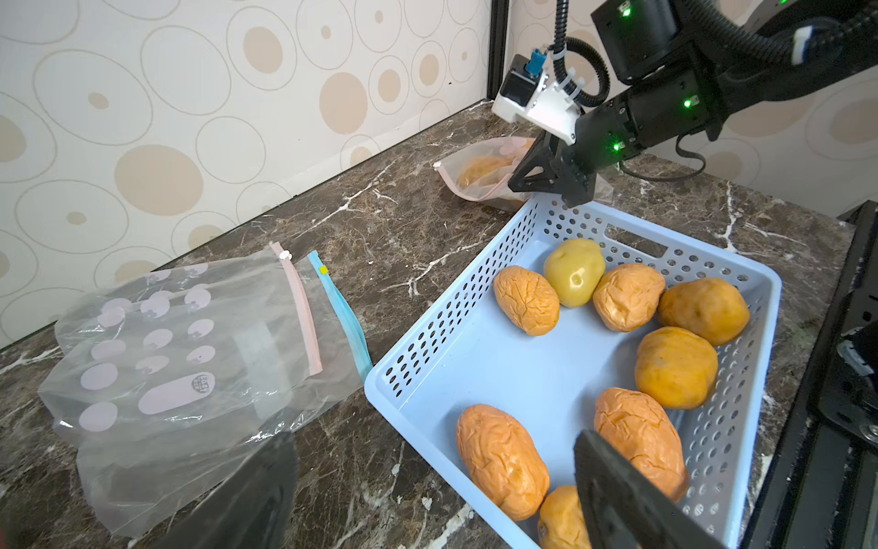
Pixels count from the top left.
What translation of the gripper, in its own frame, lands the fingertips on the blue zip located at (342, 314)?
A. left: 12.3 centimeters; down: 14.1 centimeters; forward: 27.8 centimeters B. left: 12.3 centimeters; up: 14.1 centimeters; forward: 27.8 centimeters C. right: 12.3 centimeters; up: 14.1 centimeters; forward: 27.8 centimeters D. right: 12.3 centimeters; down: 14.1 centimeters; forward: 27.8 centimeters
A.
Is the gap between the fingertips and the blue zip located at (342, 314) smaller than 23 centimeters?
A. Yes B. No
B.
